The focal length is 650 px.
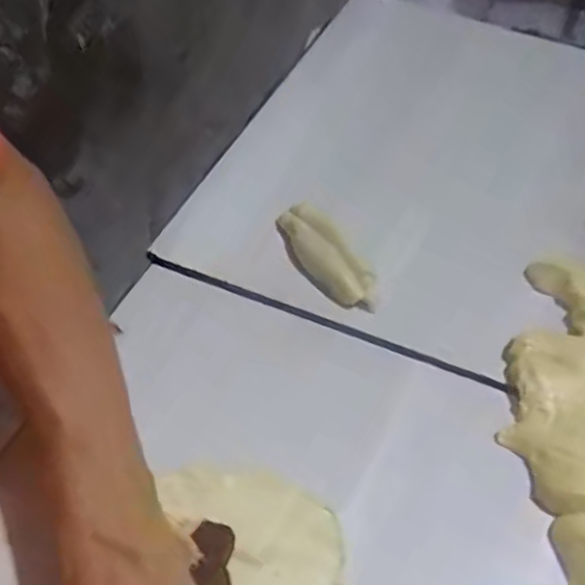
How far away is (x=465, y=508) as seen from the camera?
45.2 cm

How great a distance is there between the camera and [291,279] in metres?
0.575

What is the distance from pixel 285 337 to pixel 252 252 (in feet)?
0.429

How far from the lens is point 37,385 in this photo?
1.086ft

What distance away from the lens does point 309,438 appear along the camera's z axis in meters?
0.488

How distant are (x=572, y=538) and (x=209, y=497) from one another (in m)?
0.211

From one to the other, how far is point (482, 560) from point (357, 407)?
14.0 cm

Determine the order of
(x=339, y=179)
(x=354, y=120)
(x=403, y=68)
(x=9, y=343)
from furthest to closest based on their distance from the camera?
1. (x=339, y=179)
2. (x=354, y=120)
3. (x=403, y=68)
4. (x=9, y=343)

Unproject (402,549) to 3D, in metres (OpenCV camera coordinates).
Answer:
(0.082, 0.192, 0.474)

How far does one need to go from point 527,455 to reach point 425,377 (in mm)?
87

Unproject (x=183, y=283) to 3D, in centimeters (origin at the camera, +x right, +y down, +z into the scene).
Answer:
(-8.2, -0.6, 49.6)

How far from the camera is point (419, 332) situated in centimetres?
53.6

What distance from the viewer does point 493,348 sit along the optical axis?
504mm

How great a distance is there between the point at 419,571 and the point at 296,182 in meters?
0.311

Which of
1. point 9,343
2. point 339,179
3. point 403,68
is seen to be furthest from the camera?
point 339,179

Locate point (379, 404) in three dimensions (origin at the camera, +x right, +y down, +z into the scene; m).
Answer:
(0.062, 0.080, 0.462)

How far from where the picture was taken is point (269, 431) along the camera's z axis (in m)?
0.494

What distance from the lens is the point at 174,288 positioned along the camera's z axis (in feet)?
1.637

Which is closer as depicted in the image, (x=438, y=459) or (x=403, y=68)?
(x=403, y=68)

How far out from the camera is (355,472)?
0.477 m

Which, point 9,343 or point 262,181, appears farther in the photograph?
point 262,181

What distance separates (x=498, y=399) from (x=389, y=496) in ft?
0.355
